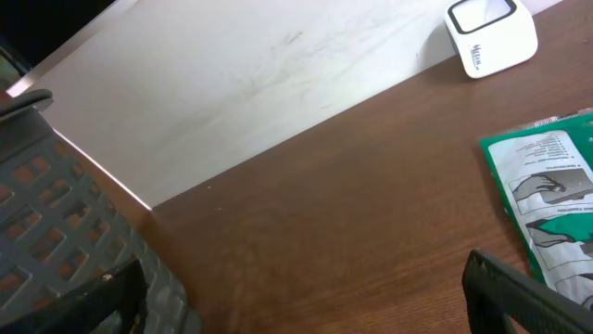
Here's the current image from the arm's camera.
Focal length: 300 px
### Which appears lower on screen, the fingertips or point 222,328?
Point 222,328.

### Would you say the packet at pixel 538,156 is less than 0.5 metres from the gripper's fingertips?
Yes.

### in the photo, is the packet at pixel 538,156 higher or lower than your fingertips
Higher.

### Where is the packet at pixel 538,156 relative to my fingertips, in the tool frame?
Right by 0.214 metres, down by 0.035 metres, forward by 0.171 metres.

